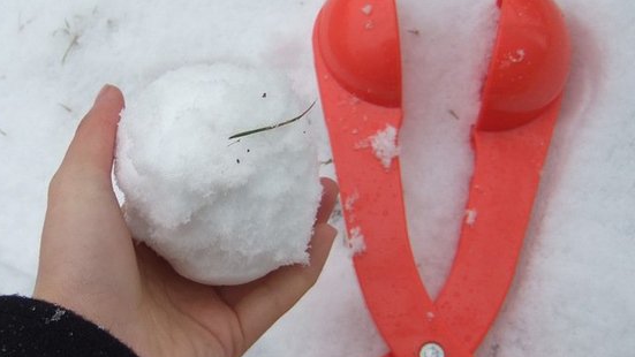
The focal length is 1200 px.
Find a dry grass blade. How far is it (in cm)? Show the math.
Position in the image: (274, 126)
Edge pixels: (228, 139), (316, 101)
Apparent size = √((316 − 228)² + (139 − 101)²) = 96 px
Real size ≈ 3.1 cm
Depth = focal length × real size / apparent size = 1200 × 3.1 / 96 = 38.8 cm
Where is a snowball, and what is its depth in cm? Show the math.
Position in the image: (219, 172)
Edge pixels: (178, 70), (261, 275)
Apparent size = √((261 − 178)² + (275 − 70)²) = 221 px
Real size ≈ 7.2 cm
Depth = focal length × real size / apparent size = 1200 × 7.2 / 221 = 39.1 cm
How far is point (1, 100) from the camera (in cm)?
50.9
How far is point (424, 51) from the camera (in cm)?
48.9
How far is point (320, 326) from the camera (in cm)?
48.1
